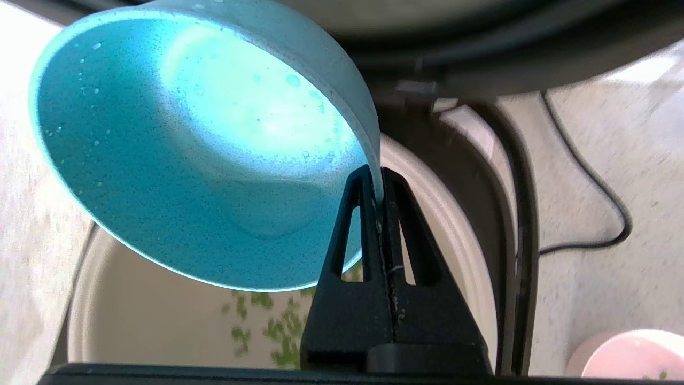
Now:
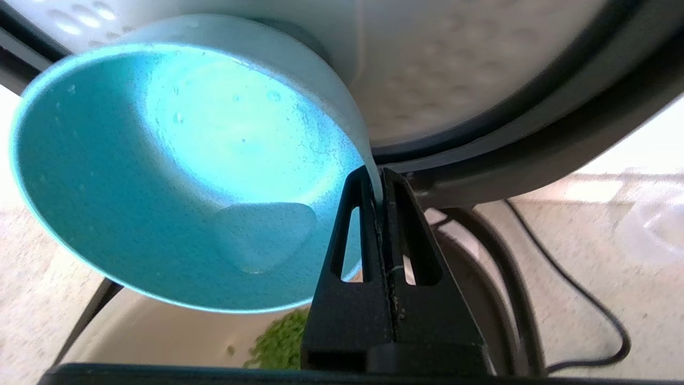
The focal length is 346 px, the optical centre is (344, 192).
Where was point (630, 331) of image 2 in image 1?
[635, 218]
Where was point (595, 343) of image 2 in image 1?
[596, 228]
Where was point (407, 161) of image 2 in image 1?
[414, 50]
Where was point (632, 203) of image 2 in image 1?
[680, 85]
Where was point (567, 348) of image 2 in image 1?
[567, 232]
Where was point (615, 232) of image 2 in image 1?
[650, 117]
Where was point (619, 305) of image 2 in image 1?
[631, 193]
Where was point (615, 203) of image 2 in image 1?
[659, 85]
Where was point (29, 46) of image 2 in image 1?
out of view
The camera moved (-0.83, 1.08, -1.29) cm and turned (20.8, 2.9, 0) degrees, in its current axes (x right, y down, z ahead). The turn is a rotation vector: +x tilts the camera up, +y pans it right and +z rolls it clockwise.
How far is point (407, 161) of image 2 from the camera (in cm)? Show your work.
In image 1: (414, 50)
Lens distortion: small
Without the rotation = (414, 50) rotated by (-20.8, -2.9, 0) degrees = (391, 183)
Parallax in y = 183 - 161 = 22 px
Pixels from centre = 183 - 192 = -9 px
Depth = (focal length · move down - pixels from centre · move ahead) / parallax = (346 · 1.08 - (-9) · (-1.29)) / 22 = (373.68 - 11.61) / 22 = 362.07 / 22 = 16.5 cm
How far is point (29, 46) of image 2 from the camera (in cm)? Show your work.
In image 1: out of view, so can't triangulate
Estimated depth ≈ 13.9 cm
